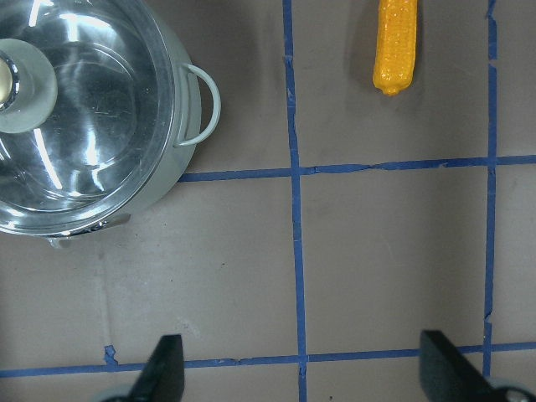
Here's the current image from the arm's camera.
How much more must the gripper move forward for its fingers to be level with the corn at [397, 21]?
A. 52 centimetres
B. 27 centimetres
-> B
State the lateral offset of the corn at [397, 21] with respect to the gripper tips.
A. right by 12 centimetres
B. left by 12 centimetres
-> A
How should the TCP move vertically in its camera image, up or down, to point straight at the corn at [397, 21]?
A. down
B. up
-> B
